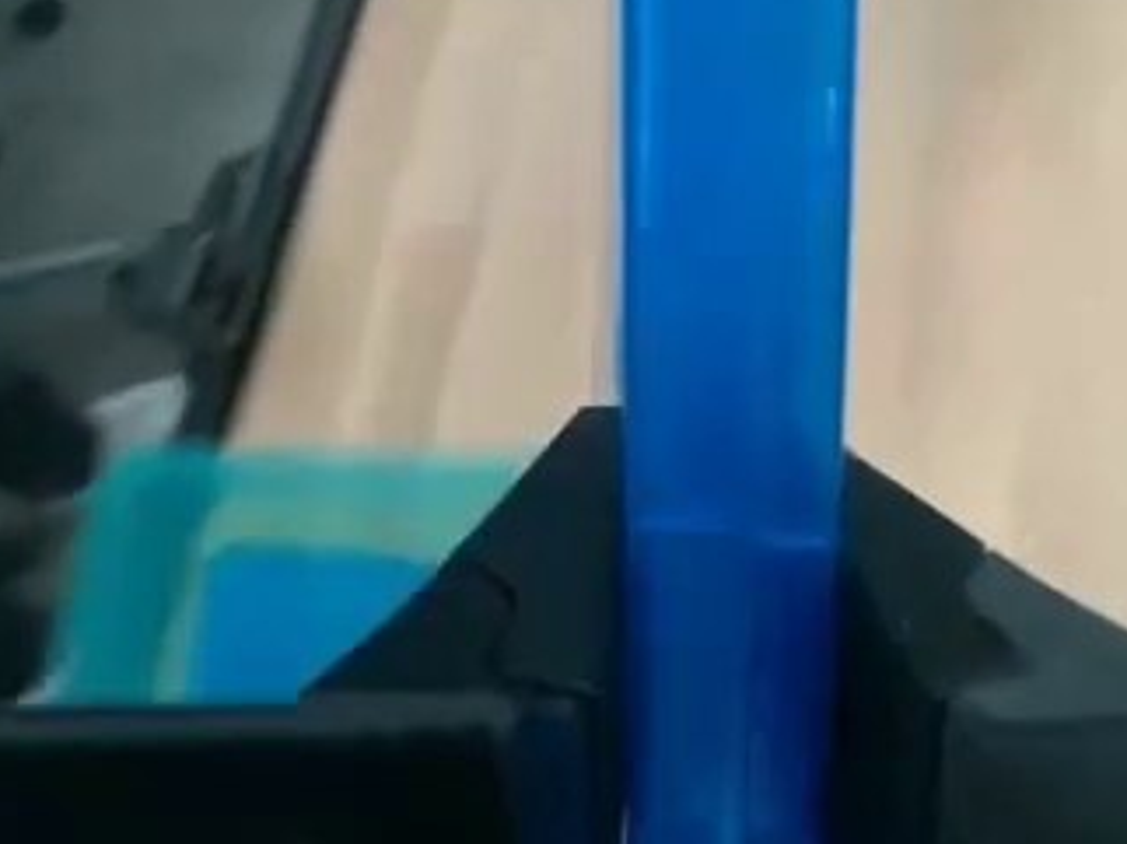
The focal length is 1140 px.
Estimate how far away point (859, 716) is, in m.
0.07
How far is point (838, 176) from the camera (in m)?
0.07
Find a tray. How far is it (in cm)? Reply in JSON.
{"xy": [278, 558], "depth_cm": 47.5}
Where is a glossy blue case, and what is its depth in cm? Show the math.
Location: (736, 131)
Endpoints: (624, 269), (848, 269)
Size in pixels = 848 - 624 = 224 px
True size ~ 1.4 cm
Distance from the camera = focal length * true size / size in pixels = 1140 * 1.4 / 224 = 7.1 cm
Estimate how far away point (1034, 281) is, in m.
0.46
